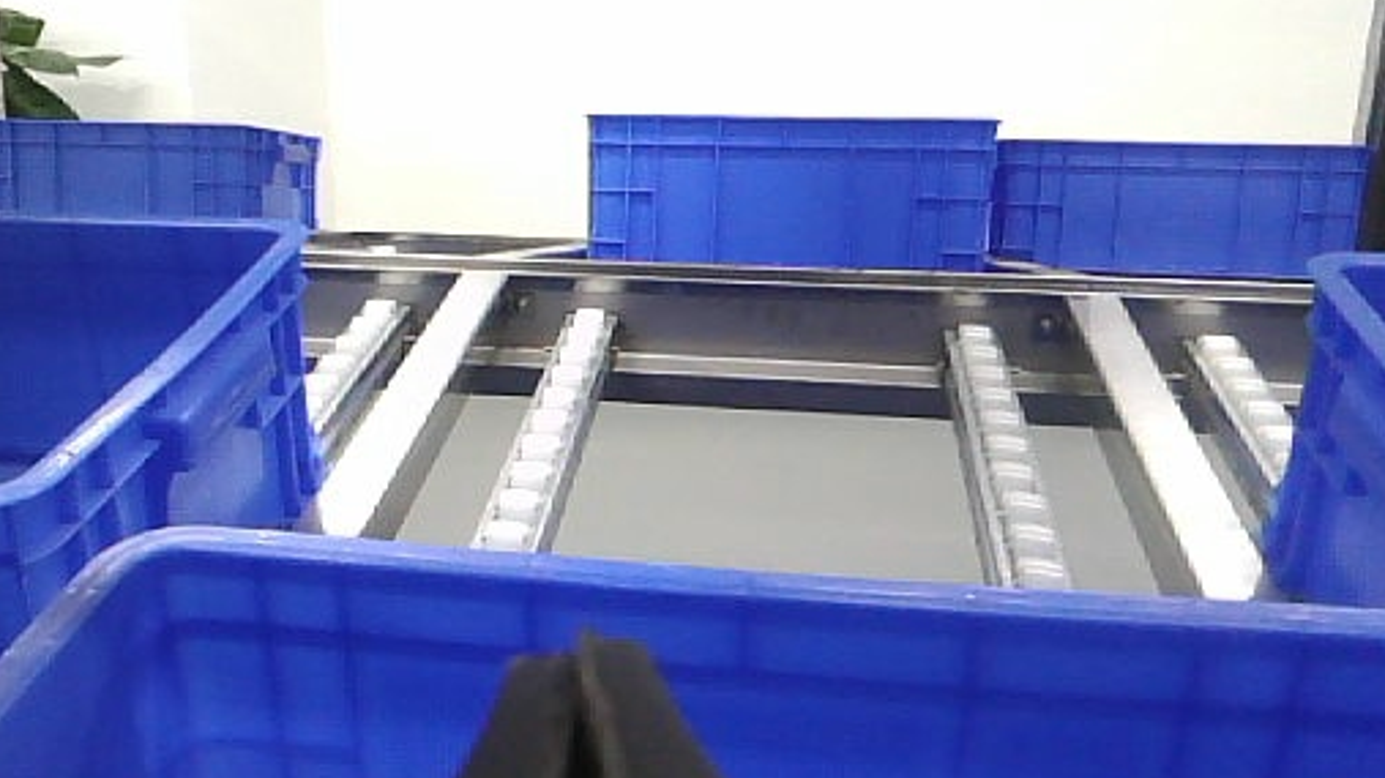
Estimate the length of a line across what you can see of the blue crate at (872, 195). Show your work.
Actual size ~ 38.5 cm
Edges: (590, 189), (986, 195)
Apparent size = sqrt((986 - 590)**2 + (195 - 189)**2) = 396 px
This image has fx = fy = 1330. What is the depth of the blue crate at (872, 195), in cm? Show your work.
Depth = focal length * actual size / apparent size = 1330 * 38.5 / 396 = 129.3 cm
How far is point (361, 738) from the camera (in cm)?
46.1
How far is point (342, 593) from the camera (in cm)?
43.6
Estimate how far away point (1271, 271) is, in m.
1.499
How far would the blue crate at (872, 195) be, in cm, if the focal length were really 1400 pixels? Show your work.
Depth = focal length * actual size / apparent size = 1400 * 38.5 / 396 = 136.1 cm
